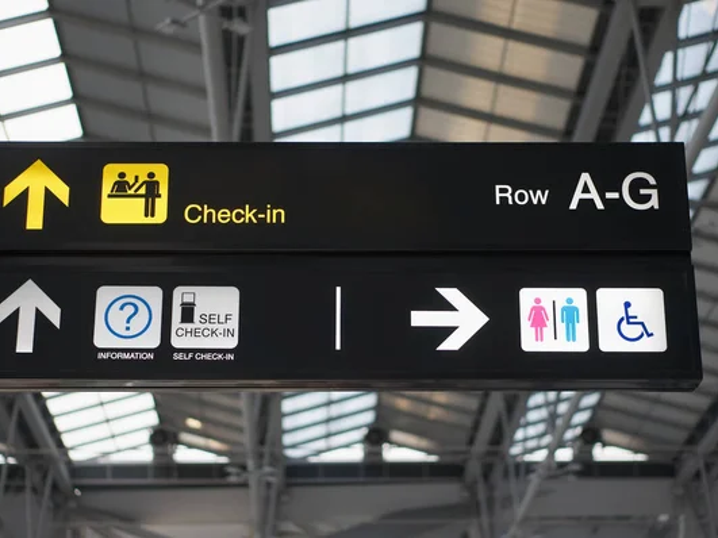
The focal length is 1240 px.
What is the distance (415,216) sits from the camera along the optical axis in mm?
5632

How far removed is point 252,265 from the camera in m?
5.55

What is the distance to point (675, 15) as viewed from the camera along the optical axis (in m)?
18.5

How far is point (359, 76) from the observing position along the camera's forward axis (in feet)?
72.3

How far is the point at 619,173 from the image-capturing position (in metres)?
5.71

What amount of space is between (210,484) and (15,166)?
3529cm

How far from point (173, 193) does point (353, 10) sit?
14.8m

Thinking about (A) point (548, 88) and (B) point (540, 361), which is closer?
(B) point (540, 361)

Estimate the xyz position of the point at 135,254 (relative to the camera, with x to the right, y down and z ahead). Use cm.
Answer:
(-100, -6, 554)

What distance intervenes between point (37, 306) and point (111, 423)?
1323 inches

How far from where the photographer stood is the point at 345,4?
19.8 metres

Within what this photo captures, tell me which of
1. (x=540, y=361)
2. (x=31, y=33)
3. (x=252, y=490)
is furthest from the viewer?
(x=252, y=490)

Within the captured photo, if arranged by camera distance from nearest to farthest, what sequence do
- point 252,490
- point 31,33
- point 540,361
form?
point 540,361 < point 31,33 < point 252,490

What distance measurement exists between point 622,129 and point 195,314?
54.9 feet

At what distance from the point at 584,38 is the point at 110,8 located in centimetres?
769

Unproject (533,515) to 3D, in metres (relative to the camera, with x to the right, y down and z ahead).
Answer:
(5.55, 7.85, 39.40)

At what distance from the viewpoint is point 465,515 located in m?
40.4

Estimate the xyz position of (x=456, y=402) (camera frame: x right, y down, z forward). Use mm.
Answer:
(2904, 3973, 36907)

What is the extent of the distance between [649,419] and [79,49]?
23018mm

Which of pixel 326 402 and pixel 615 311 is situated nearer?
pixel 615 311

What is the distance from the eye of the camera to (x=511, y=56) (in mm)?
21012

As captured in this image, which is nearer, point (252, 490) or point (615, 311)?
point (615, 311)

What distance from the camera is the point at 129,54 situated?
21.1 metres
